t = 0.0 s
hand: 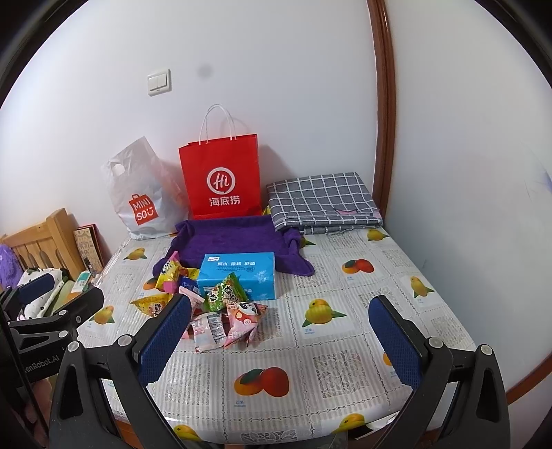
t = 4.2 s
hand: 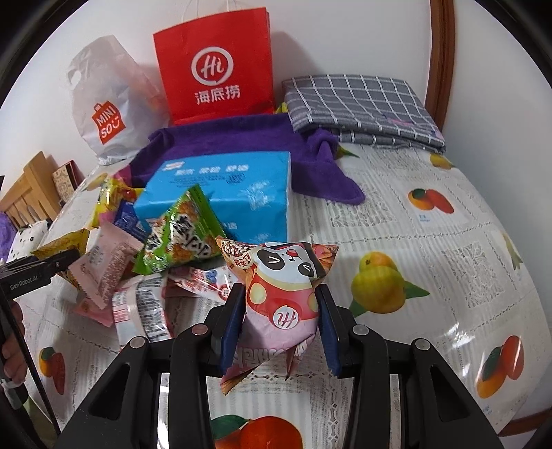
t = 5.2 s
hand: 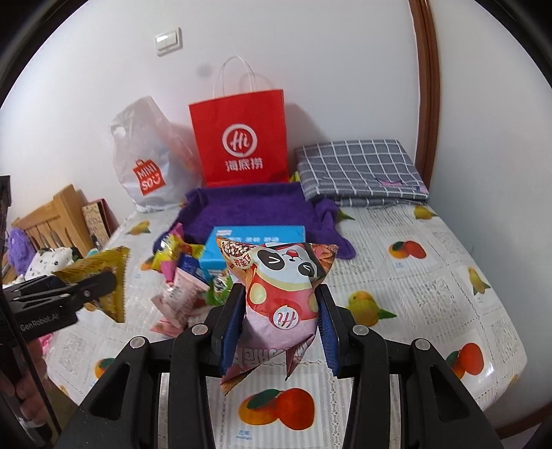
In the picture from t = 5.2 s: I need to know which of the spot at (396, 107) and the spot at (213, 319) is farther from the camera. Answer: spot at (396, 107)
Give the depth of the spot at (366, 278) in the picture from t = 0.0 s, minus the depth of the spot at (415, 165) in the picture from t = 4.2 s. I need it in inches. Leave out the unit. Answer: 5.7
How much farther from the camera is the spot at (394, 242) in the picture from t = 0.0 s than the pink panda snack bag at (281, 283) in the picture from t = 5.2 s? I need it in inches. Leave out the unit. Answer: 18.0
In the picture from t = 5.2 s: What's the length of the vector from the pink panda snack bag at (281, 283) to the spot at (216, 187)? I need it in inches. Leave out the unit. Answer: 19.5
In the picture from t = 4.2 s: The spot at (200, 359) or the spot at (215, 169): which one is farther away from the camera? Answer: spot at (215, 169)
